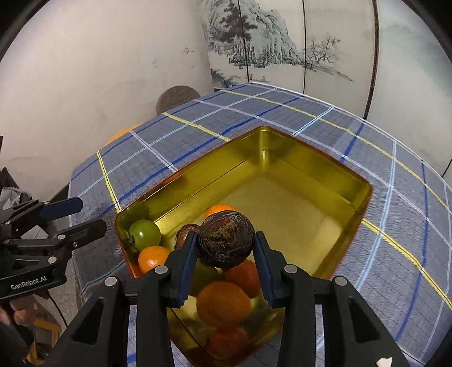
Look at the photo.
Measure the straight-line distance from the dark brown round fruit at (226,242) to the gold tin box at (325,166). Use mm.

The distance is about 165 millimeters.

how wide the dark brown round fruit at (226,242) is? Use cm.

roughly 3.7 centimeters

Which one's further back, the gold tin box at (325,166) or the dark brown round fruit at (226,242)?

My answer is the gold tin box.

